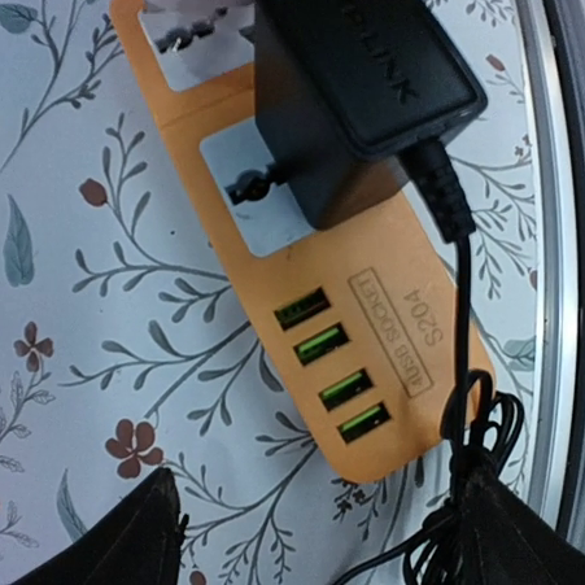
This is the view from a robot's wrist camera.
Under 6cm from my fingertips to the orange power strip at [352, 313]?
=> Yep
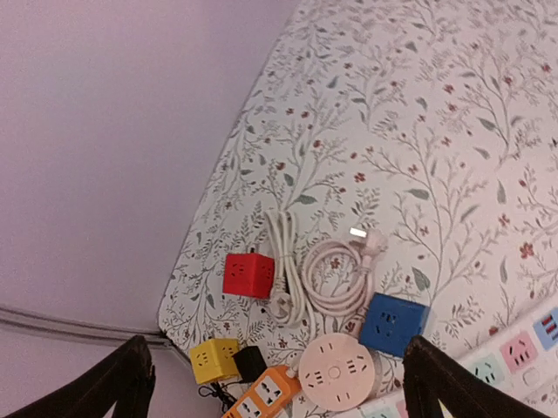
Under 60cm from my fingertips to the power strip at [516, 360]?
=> Yep
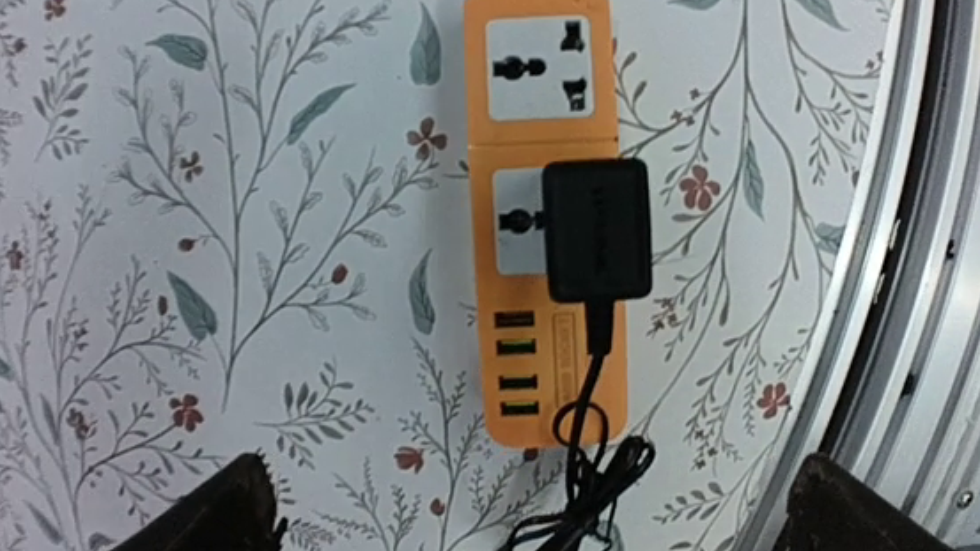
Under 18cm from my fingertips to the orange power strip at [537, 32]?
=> Yep
